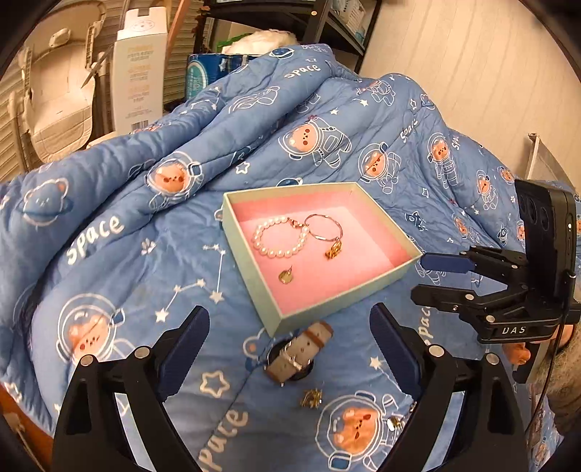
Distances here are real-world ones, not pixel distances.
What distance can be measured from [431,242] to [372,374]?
0.283 metres

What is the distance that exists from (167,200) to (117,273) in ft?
0.347

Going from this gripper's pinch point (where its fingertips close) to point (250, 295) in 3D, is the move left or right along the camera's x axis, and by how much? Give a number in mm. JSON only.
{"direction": "left", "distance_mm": 38}

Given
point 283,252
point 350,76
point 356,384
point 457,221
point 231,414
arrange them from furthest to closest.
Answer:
point 350,76 → point 457,221 → point 283,252 → point 356,384 → point 231,414

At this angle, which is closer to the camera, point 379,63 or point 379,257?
point 379,257

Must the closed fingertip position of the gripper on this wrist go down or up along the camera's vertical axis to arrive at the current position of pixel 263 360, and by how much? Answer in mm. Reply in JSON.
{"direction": "down", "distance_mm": 63}

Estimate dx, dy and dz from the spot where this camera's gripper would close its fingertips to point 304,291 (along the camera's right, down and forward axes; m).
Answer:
(0.015, 0.014, 0.098)

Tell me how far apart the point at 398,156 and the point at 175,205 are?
0.391 meters

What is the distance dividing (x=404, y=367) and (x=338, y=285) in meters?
0.176

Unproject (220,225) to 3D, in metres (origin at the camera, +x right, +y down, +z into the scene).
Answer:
(-0.084, -0.023, 0.259)

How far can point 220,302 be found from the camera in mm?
192

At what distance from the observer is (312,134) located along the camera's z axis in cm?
30.5

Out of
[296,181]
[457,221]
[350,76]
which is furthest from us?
[350,76]

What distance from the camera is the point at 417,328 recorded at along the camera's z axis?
0.730 ft

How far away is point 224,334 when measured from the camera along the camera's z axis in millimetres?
172

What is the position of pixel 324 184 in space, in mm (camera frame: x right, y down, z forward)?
(47, -81, 293)

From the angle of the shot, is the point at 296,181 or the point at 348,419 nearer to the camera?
the point at 348,419

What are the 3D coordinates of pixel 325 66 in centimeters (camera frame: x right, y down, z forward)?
(7.0, -35.0, 33.2)

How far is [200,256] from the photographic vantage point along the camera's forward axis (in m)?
0.218

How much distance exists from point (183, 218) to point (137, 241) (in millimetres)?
65

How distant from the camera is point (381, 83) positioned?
1.029ft

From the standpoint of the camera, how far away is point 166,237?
0.716ft

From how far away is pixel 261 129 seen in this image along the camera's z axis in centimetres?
28.8

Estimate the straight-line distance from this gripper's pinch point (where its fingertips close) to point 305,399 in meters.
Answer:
0.094

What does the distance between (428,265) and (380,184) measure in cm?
22.6

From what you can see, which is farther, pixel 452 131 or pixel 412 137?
pixel 452 131

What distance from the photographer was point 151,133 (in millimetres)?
220
